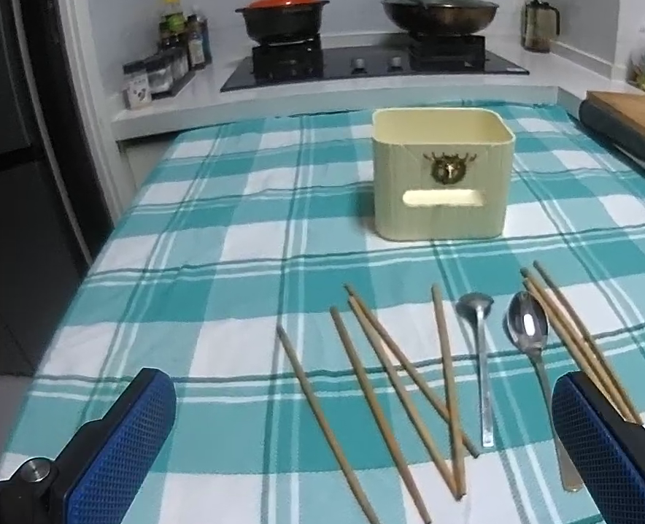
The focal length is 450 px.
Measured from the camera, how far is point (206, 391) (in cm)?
37.4

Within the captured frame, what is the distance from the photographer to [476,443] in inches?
11.98

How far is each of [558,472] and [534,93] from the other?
0.873 metres

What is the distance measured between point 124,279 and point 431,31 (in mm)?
931

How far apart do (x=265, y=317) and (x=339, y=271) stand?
100 mm

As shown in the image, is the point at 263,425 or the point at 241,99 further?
the point at 241,99

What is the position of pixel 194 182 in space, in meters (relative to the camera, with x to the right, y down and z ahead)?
(-0.213, -0.129, 0.719)

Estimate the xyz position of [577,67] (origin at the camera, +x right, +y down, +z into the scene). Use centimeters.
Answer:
(71.9, -55.5, 104.9)

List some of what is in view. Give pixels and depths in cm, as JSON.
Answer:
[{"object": "wok", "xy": [440, 9], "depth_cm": 93.7}, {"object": "larger metal spoon", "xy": [528, 324], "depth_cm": 37.4}, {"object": "red-lidded pot", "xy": [283, 13], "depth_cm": 99.4}, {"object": "cream utensil box", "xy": [442, 174], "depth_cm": 47.0}, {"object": "small ladle-type spoon", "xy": [480, 360], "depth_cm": 36.2}, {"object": "teal checked tablecloth", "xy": [190, 230], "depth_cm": 59.0}]

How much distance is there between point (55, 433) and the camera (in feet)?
1.093

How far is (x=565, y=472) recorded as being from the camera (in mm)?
267

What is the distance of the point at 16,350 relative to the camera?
1.256m

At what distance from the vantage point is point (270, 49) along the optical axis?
1079 millimetres

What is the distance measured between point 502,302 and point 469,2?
892 millimetres

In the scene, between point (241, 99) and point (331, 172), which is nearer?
point (331, 172)

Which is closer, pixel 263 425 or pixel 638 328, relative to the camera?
pixel 263 425

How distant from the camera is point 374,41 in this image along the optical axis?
4.360 feet

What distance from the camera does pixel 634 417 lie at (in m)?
0.288
